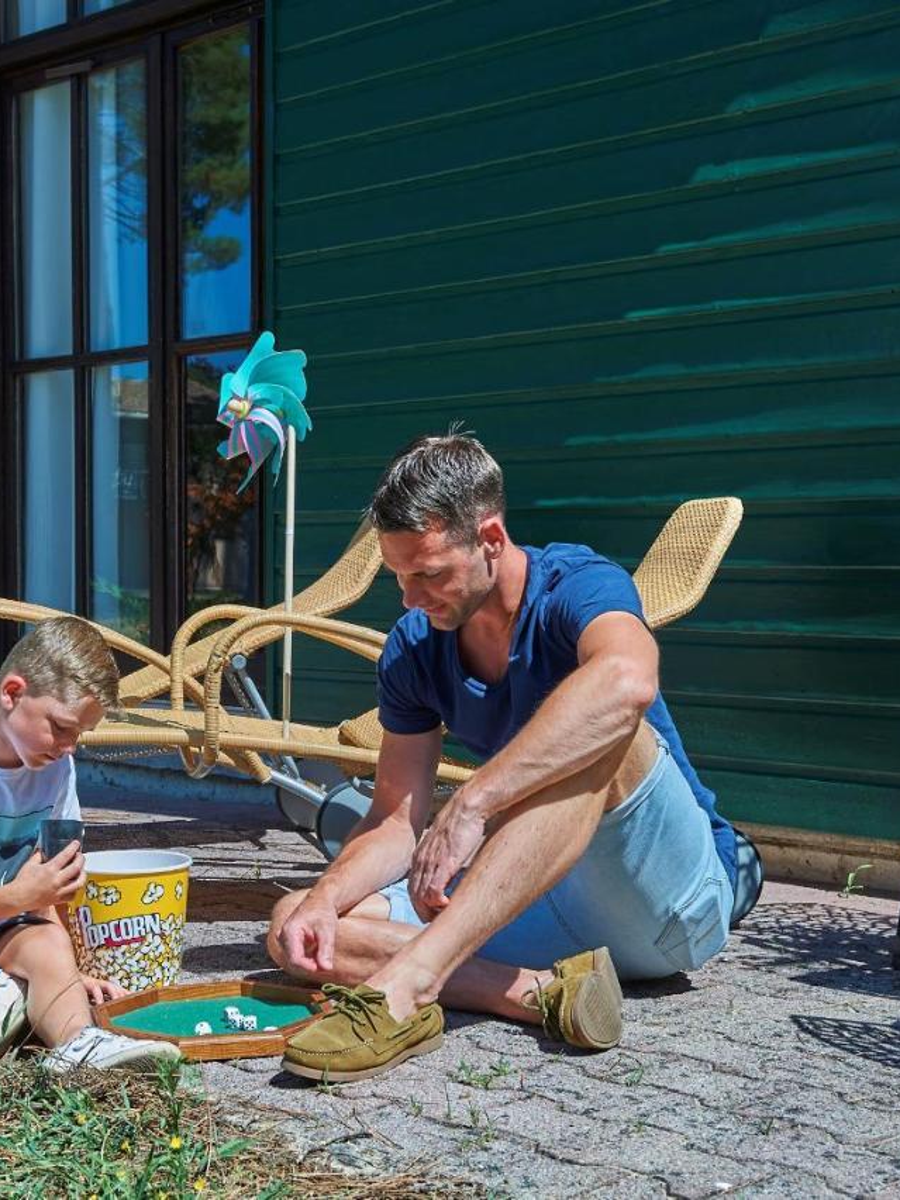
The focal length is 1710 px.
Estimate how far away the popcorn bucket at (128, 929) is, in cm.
304.9
